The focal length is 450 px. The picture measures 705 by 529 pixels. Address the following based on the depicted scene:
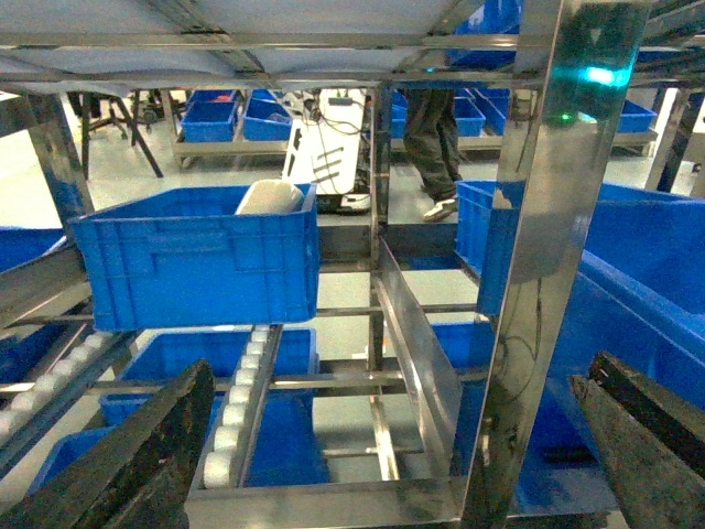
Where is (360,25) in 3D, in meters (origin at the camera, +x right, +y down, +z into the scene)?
(-0.002, -0.214, 0.377)

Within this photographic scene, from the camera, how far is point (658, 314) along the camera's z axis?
0.954 feet

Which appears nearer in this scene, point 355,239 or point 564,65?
point 564,65

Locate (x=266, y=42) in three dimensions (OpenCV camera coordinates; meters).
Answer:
(-0.089, -0.215, 0.406)

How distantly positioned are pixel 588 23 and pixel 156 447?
0.21m

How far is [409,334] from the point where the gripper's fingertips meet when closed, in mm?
556

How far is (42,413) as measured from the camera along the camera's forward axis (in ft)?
1.60

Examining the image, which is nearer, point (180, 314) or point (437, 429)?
point (437, 429)

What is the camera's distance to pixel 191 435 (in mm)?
87

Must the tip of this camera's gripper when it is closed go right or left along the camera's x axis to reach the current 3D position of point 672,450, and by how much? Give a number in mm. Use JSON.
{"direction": "right", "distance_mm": 46}

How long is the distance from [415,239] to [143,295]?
2.073 feet

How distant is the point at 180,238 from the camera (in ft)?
1.93

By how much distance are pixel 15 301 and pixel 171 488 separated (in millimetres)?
897

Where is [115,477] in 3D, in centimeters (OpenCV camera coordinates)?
(-3.7, 3.0, 6.6)

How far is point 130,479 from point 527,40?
0.727ft

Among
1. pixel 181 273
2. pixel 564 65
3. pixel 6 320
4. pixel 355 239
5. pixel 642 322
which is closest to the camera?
pixel 564 65

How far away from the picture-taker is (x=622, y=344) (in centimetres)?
33.6

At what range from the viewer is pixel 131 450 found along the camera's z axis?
7.0 cm

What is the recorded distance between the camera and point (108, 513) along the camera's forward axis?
0.06 meters

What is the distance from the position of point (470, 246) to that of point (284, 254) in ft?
1.60

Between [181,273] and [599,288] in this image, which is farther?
[181,273]

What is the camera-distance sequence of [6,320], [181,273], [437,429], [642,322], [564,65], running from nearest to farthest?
[564,65] < [642,322] < [437,429] < [181,273] < [6,320]

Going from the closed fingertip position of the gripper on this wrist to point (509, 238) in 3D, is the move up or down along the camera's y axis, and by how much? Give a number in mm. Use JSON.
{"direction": "up", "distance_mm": 43}

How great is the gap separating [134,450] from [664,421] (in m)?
0.09

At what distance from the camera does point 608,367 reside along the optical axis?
0.10 meters

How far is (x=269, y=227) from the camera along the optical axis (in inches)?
23.50

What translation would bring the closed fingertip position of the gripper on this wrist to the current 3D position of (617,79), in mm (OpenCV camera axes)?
(101, -108, 91)
